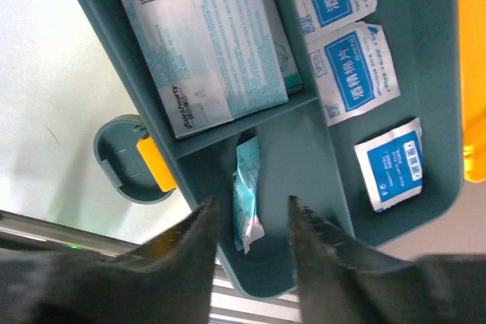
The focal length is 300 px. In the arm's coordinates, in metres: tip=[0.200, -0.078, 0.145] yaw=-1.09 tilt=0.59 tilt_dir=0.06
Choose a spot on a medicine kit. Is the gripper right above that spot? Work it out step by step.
Medicine kit: at (309, 168)
Where the gripper would land: (247, 191)
Gap right in the picture ≈ 0.036 m
Gap up in the picture ≈ 0.010 m
Picture right, in the arm's axes = (cos(yaw), sin(yaw)) = (cos(-1.09), sin(-1.09)) = (0.462, -0.887)
Picture up, in the arm's axes = (-sin(yaw), cos(yaw)) = (0.887, 0.462)
Move = gap right × picture right + gap up × picture up = 0.036 × (0.462, -0.887) + 0.010 × (0.887, 0.462) = (0.026, -0.027) m
Goal = tip + move = (0.200, -0.078) + (0.026, -0.027) = (0.226, -0.105) m
Length of the move = √(0.026² + (-0.027)²) = 0.037 m
Lined up (within 0.02 m)? 0.037 ≥ 0.02, so no
